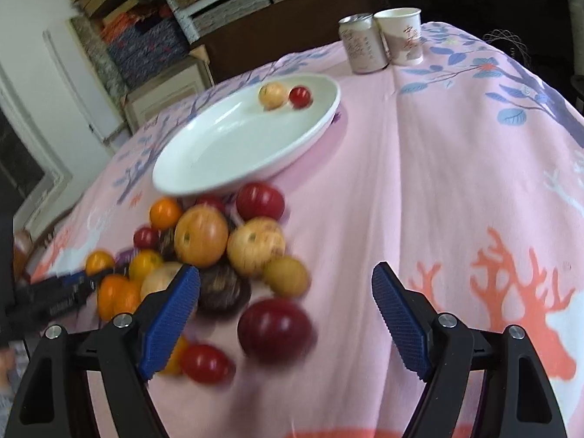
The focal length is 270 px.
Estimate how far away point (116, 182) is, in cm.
45.8
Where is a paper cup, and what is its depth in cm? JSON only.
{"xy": [399, 24], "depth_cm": 29.5}
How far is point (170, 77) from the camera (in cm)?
119.3
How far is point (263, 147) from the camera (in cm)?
30.6
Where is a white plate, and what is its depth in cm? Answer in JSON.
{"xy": [235, 143], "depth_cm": 34.5}
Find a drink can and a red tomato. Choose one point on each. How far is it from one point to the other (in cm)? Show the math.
Drink can: at (358, 31), depth ≈ 33.0 cm
Red tomato: at (257, 198), depth ≈ 20.3 cm
Offset across the image ≈ 27.4 cm
Depth offset = 33.0 - 20.3 = 12.7 cm
Total distance = sqrt(offset across the image^2 + depth offset^2) = sqrt(27.4^2 + 12.7^2) = 30.2 cm
